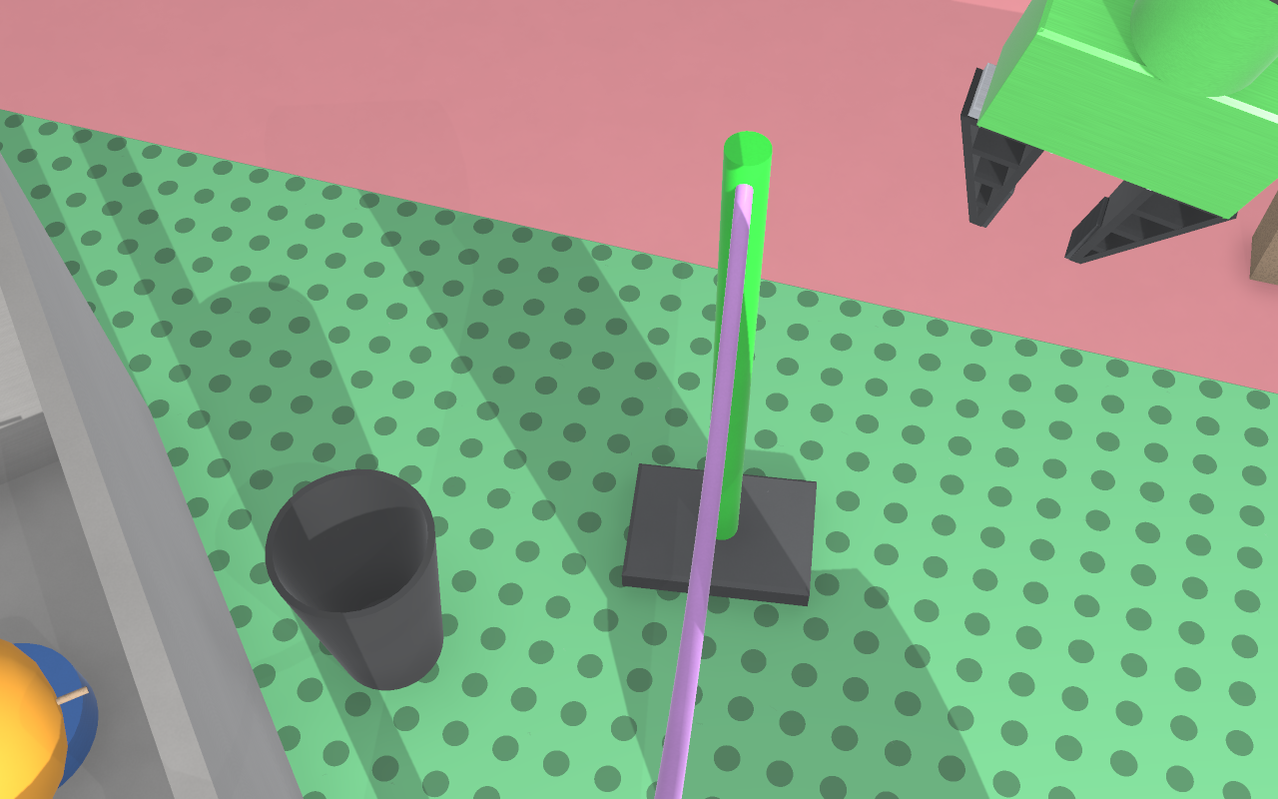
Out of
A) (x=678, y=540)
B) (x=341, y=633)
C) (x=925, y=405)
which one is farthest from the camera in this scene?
(x=925, y=405)

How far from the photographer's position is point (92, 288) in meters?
0.734

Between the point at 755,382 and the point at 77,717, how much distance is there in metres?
0.357

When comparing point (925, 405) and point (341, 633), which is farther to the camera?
point (925, 405)

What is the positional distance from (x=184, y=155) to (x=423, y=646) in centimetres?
37.7

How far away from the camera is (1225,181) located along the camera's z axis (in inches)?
16.31

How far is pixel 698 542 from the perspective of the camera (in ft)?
1.222

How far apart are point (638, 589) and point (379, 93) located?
1.608 m

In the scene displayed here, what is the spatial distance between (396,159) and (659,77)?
1.415ft

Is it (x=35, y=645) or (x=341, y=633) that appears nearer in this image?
(x=341, y=633)

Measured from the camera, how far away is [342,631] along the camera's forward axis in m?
0.525

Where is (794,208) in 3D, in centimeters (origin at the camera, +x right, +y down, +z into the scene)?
(22.5, -27.7, 192.2)

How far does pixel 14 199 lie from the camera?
1.668ft

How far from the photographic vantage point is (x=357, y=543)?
58.4cm

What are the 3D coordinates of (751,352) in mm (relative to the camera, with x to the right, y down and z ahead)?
(43, -18, 504)

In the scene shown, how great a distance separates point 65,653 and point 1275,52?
54.4cm

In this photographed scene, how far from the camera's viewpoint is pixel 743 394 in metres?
0.524

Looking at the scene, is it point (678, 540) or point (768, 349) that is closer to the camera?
point (678, 540)

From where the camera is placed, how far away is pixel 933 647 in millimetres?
606

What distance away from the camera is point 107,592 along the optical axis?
38.4 cm

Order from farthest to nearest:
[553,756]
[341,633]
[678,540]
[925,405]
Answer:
1. [925,405]
2. [678,540]
3. [553,756]
4. [341,633]

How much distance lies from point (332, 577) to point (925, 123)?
1.617 metres

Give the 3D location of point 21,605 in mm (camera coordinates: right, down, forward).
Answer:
(-290, 97, 622)
